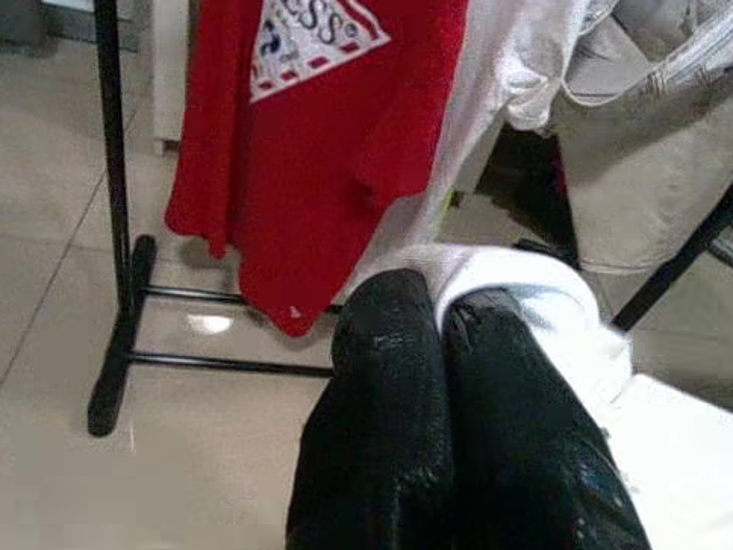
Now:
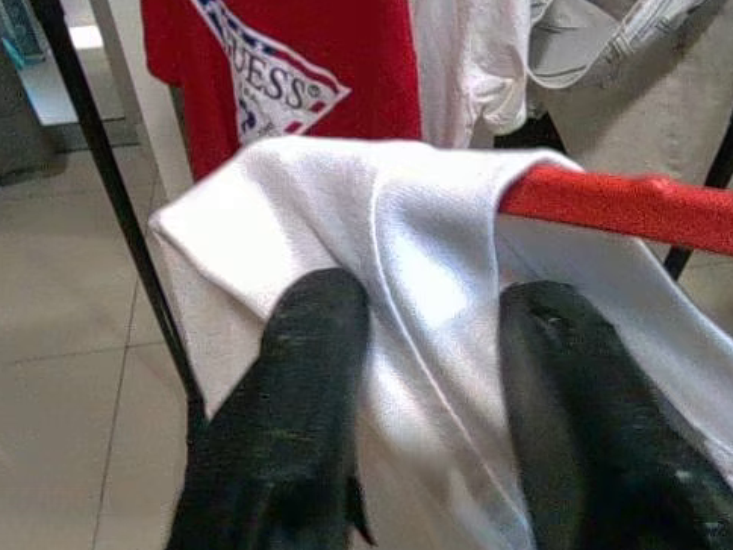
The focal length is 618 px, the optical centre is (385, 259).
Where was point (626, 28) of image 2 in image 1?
[667, 65]
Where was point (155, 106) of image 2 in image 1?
[169, 8]
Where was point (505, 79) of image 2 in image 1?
[540, 76]
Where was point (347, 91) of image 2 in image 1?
[386, 39]
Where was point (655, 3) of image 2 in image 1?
[700, 50]
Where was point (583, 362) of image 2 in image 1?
on the gripper
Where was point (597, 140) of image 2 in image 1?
[599, 175]
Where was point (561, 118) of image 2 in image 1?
[568, 145]
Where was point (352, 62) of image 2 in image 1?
[400, 12]
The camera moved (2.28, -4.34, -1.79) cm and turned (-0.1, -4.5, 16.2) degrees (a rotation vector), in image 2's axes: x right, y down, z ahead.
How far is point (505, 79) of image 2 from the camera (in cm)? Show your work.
Match in image 1: (540, 76)
Lens distortion: small
With the camera's turn undone = (540, 76) rotated by (0.1, 4.5, -16.2) degrees = (533, 28)
Shift in y = 28 - 79 = -51 px
Pixels from centre = 28 - 259 = -231 px
Depth = (focal length * move down - pixels from centre * move ahead) / shift = (618 * (-4.34) - (-231) * (-1.79)) / (-51) = (-2682.12 - 413.49) / (-51) = -3095.61 / (-51) = 60.7 cm
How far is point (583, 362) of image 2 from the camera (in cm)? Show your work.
Match in image 1: it moves with the camera, so can't triangulate
Depth by eye ~ 7.2 cm
